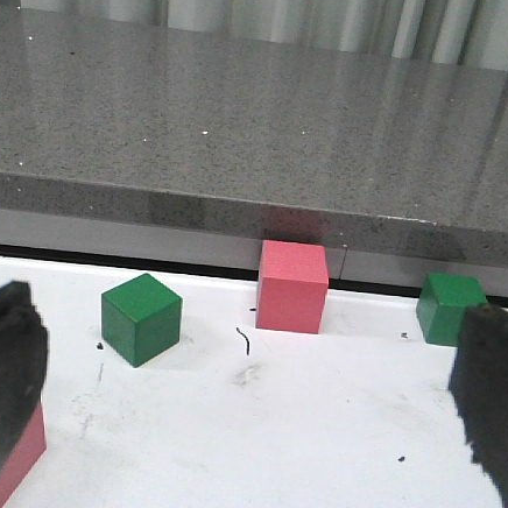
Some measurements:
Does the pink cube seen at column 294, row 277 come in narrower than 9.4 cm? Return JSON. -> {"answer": true}
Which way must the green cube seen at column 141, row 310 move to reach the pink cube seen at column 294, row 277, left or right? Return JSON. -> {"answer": "right"}
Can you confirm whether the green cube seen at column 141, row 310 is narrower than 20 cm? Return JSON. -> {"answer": true}
